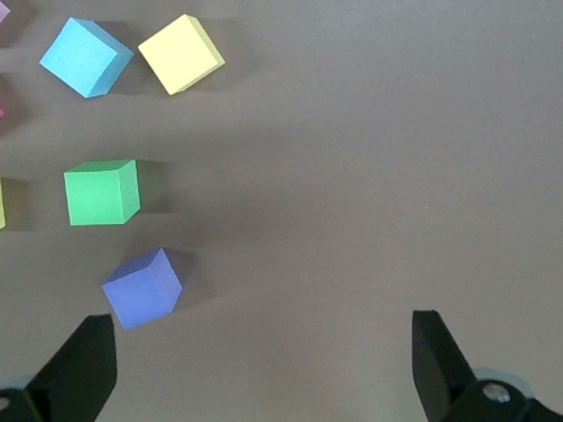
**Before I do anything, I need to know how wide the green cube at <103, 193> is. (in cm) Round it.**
Around 8 centimetres, I'd say.

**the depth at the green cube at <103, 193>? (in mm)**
That's 547 millimetres.

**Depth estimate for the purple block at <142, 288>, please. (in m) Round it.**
The purple block at <142, 288> sits about 0.56 metres away.

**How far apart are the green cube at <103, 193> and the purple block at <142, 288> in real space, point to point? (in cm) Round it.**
About 12 centimetres.

